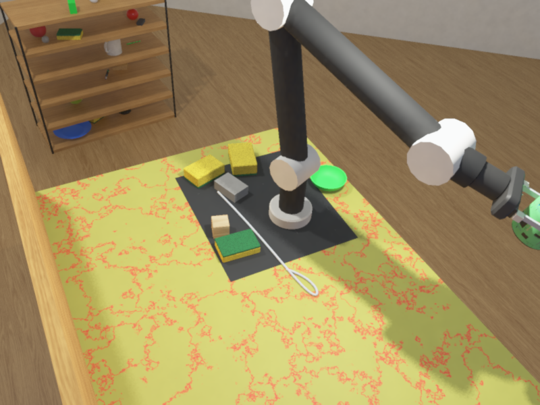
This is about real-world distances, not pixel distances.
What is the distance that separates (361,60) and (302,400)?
2.219 ft

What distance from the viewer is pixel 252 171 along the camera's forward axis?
5.005 ft

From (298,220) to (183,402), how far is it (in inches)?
21.45

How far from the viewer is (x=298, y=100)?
1169mm

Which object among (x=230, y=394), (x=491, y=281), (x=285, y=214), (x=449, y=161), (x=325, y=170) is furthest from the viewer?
(x=491, y=281)

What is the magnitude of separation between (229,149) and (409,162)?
0.728 meters

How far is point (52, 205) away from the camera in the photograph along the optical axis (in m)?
1.401

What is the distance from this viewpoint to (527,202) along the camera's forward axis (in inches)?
104.89

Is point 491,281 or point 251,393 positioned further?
point 491,281

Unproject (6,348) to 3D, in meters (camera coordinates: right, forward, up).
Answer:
(-0.976, 1.914, -0.541)

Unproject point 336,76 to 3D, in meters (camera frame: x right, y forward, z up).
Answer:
(0.130, 1.013, 0.247)

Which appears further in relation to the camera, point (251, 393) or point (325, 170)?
point (325, 170)

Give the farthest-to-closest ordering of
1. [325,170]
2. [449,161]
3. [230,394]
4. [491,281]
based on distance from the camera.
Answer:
1. [491,281]
2. [325,170]
3. [230,394]
4. [449,161]

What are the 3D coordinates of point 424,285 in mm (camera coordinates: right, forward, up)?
(380, 1267, -203)

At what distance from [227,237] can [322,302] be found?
289mm

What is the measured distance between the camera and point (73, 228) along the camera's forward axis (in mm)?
1344

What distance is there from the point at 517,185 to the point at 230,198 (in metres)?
0.768

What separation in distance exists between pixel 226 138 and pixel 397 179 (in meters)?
0.974

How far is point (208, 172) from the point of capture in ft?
4.843

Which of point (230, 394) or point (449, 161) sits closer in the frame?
point (449, 161)

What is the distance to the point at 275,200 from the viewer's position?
4.621 ft

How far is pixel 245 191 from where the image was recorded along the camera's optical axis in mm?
1458

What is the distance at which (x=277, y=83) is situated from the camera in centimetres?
115.1
